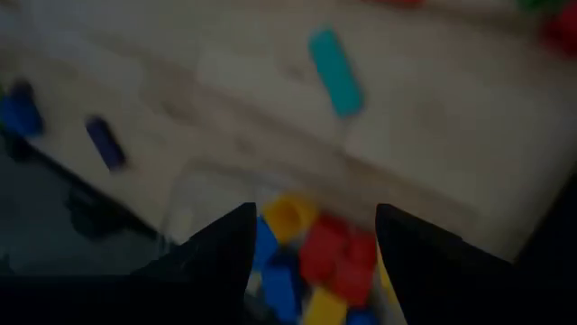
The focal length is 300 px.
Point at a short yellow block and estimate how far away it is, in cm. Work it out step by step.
Location: (291, 213)
Endpoints: (280, 197), (301, 230)
Size in pixels = sqrt((301 - 280)**2 + (230 - 197)**2) = 39 px
Real size ~ 3.3 cm
Distance from the camera = focal length * real size / size in pixels = 300 * 3.3 / 39 = 25.4 cm
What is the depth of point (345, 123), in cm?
27.6
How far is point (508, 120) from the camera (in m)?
0.23
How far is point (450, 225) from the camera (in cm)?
25.2
